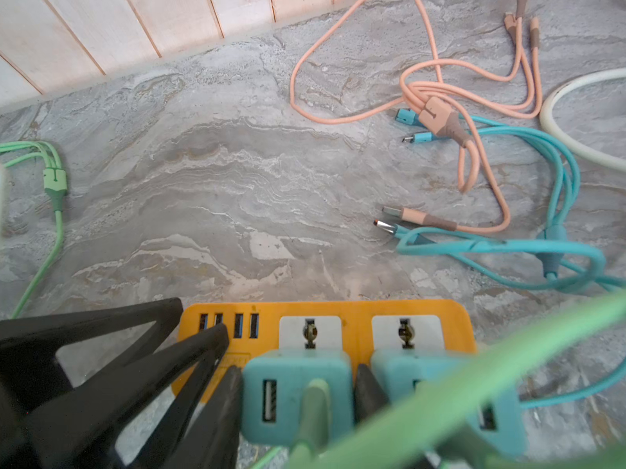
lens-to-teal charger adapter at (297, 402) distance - 9 cm
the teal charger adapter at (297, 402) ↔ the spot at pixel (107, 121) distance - 31 cm
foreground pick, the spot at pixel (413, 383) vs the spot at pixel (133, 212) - the spot at pixel (413, 383)
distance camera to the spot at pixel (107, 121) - 26 cm
